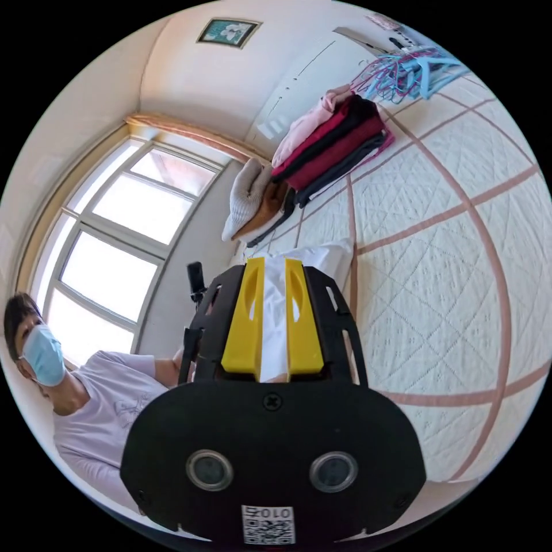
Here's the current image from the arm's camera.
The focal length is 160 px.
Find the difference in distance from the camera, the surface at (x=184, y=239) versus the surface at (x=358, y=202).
about 0.973 m
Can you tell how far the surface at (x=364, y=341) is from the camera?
about 0.189 m
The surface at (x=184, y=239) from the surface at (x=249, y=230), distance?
about 0.865 m
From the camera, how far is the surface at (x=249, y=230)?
about 0.739 m
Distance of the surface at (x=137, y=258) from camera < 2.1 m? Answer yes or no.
yes
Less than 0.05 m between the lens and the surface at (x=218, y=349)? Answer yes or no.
no
